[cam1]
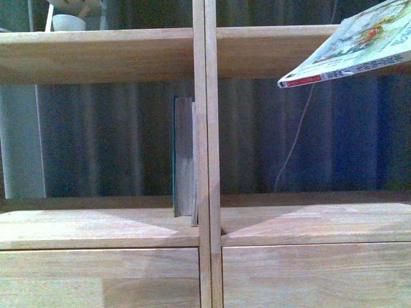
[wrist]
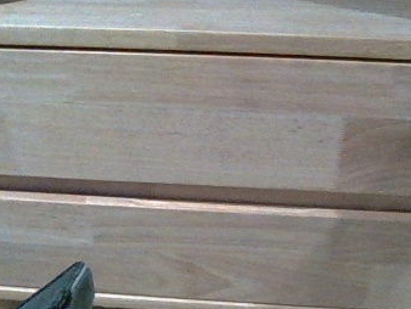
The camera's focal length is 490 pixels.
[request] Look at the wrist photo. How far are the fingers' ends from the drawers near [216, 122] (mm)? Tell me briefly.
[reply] About 343 millimetres from the drawers near [216, 122].
